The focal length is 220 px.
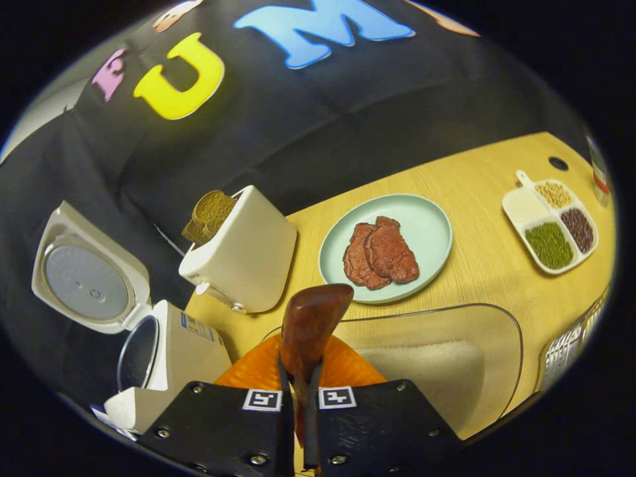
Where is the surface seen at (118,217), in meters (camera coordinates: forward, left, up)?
(0.562, 0.791, 0.102)

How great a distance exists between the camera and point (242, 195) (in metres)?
0.357

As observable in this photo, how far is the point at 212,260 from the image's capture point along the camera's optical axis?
0.887ft

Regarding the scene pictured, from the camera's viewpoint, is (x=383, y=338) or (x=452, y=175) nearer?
(x=383, y=338)

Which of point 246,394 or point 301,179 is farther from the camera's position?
point 301,179

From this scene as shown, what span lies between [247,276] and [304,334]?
24.7 centimetres

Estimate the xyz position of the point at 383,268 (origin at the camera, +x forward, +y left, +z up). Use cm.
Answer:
(27.0, -8.8, -4.5)

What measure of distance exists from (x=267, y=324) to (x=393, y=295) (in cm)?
22.2

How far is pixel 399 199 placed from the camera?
1.115 ft

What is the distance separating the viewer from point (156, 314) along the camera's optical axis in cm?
22.0

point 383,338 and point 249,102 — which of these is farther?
point 249,102

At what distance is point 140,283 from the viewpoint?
0.229 meters

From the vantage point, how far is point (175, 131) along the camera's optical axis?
429 millimetres

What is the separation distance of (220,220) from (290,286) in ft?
0.590

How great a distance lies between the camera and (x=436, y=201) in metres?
0.324

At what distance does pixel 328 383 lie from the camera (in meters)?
0.078

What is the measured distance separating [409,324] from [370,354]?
5.8cm
